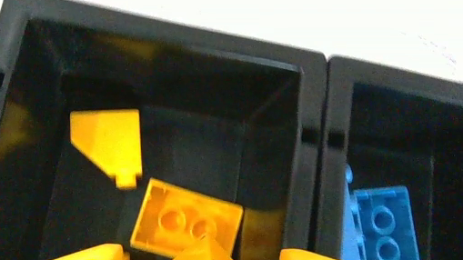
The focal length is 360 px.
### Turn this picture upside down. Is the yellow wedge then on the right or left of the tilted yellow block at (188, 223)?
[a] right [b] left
a

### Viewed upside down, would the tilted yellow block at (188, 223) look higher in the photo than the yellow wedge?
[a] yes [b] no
a

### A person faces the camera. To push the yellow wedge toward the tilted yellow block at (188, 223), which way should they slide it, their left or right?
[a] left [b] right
a

